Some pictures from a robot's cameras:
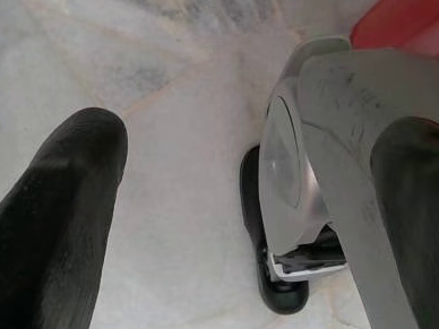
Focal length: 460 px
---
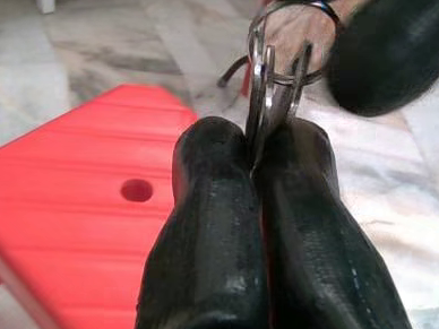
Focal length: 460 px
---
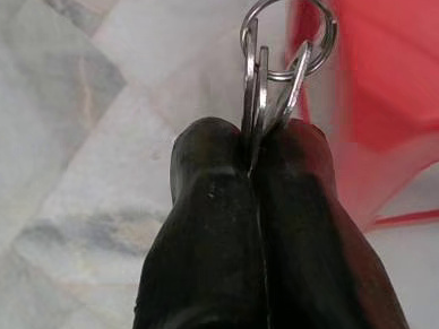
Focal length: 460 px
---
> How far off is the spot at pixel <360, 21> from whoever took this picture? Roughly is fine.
Approx. 31 cm.
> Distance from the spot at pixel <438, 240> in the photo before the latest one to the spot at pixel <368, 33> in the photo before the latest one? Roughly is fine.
Approx. 113 cm.
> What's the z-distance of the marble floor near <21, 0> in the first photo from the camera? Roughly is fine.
Approx. 58 cm.
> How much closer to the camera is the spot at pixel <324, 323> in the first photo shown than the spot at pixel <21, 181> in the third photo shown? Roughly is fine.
25 cm.
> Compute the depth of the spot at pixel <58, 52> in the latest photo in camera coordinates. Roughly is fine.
Approx. 88 cm.
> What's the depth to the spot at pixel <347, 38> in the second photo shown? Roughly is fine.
Approx. 8 cm.
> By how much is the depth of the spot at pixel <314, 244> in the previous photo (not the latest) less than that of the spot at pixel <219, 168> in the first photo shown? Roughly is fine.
51 cm.
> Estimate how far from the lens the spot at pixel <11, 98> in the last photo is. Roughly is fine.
Approx. 88 cm.
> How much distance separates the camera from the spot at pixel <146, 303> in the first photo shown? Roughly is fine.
Approx. 59 cm.
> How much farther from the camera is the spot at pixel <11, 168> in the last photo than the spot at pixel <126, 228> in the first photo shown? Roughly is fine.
26 cm.
